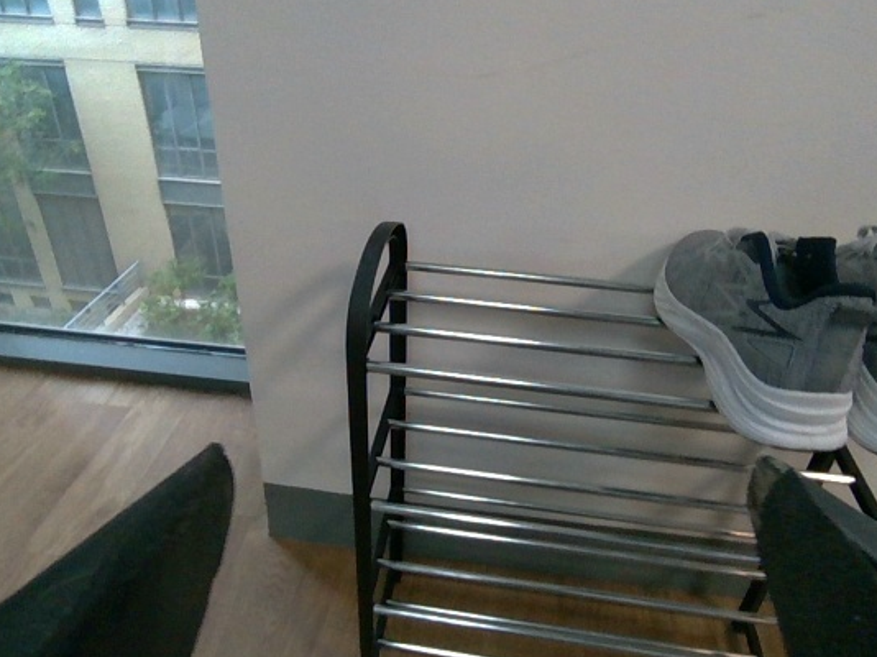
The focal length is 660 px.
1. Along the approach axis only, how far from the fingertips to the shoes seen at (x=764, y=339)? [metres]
0.259
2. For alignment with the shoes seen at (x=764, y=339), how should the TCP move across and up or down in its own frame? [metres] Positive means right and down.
0.195, 0.131
